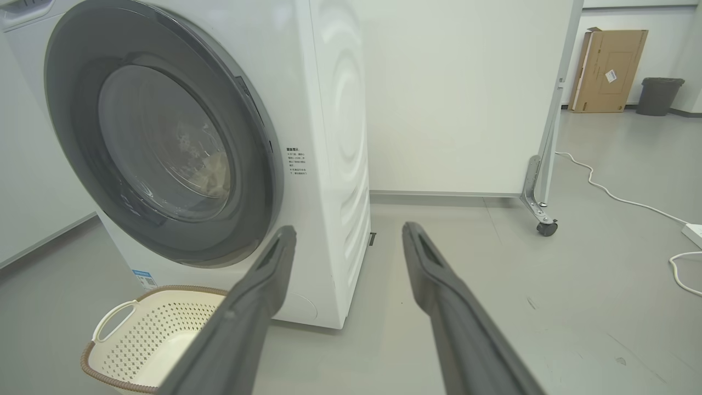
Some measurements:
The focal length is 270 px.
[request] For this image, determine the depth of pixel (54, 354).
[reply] 64.6cm.
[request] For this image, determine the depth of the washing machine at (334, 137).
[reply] 50.5cm.
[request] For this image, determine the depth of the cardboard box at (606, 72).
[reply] 209.4cm.
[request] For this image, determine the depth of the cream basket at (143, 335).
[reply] 61.4cm.
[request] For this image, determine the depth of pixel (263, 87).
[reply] 39.5cm.
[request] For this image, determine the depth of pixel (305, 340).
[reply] 63.9cm.
